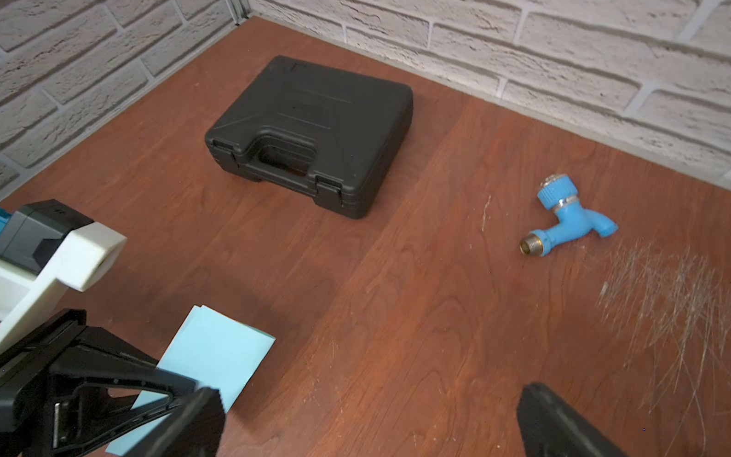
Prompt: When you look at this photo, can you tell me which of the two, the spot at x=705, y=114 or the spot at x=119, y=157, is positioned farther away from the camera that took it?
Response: The spot at x=119, y=157.

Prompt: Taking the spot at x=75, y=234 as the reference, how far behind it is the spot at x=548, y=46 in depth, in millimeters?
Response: 213 millimeters.

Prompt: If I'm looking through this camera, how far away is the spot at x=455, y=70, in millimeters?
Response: 517 millimeters.

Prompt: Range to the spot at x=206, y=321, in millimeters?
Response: 260 millimeters.

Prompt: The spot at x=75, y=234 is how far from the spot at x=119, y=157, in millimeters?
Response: 377 millimeters.

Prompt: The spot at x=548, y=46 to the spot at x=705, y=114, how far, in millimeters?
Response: 213 millimeters.

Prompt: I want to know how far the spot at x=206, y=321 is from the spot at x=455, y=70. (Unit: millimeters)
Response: 498 millimeters.

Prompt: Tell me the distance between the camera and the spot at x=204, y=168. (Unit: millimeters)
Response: 475 millimeters.

